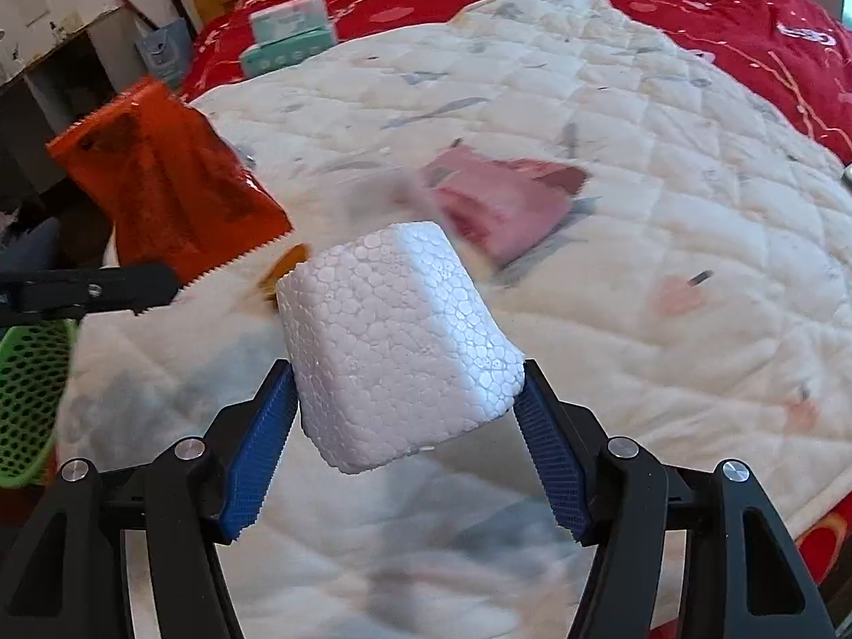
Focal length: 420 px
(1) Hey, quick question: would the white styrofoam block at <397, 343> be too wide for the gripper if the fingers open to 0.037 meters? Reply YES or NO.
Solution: YES
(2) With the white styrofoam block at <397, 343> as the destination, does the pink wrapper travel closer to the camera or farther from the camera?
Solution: closer
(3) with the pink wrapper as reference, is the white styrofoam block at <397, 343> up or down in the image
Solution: down
